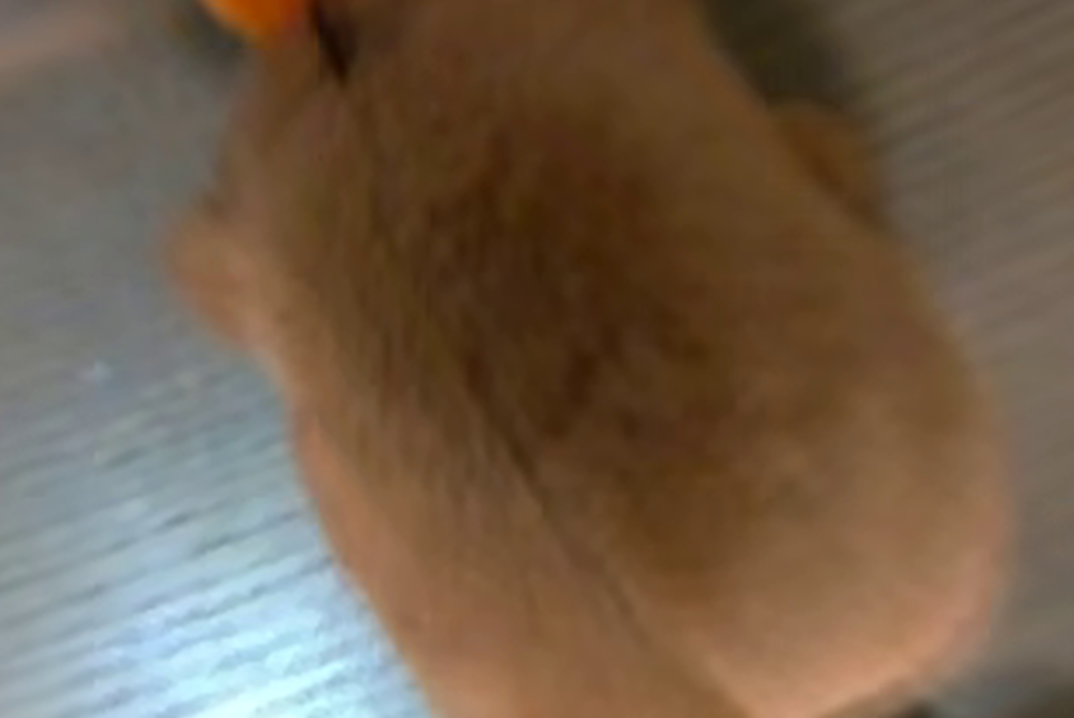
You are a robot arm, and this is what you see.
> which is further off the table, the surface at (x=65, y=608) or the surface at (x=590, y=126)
the surface at (x=590, y=126)
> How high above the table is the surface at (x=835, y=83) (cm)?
0.0 cm
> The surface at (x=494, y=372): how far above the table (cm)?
7.5 cm
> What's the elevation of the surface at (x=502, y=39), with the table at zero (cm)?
6.0 cm
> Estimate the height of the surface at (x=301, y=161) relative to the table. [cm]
5.9 cm
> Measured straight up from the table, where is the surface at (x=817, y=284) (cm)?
6.8 cm
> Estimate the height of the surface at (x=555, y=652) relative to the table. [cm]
7.7 cm
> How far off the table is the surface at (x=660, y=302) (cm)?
7.3 cm
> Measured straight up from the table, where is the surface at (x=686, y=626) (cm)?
7.8 cm
